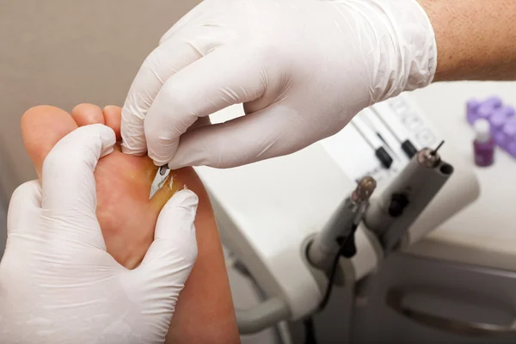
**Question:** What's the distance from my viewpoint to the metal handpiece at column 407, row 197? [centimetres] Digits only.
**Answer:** 76.3

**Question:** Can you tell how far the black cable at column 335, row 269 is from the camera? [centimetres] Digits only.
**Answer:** 79.1

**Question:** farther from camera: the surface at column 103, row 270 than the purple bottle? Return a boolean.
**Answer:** False

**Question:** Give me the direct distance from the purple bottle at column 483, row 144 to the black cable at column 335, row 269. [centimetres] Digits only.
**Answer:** 24.6

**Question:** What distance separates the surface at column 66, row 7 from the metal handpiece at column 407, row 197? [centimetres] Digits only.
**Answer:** 42.2

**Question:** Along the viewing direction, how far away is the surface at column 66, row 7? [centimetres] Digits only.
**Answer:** 82.5

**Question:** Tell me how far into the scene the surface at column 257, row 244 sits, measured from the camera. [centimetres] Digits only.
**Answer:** 76.3

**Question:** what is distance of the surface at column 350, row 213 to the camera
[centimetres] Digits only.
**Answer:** 74.4

